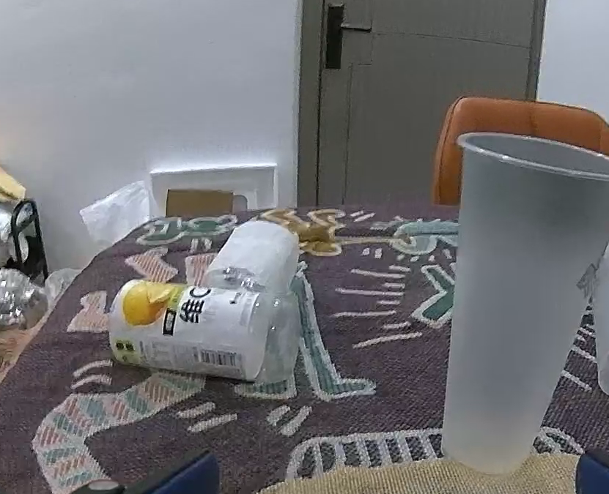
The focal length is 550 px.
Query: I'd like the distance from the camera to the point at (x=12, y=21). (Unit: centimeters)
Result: 163.1 centimeters
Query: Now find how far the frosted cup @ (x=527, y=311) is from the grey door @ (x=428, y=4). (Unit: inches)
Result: 69.8 inches
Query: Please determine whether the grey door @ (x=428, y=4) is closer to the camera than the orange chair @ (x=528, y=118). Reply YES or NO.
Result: NO
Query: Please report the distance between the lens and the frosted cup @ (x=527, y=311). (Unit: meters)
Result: 0.234 meters
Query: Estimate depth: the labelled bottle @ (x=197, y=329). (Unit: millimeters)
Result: 351 millimeters
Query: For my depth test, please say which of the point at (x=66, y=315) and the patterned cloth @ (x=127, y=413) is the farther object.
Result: The point at (x=66, y=315)
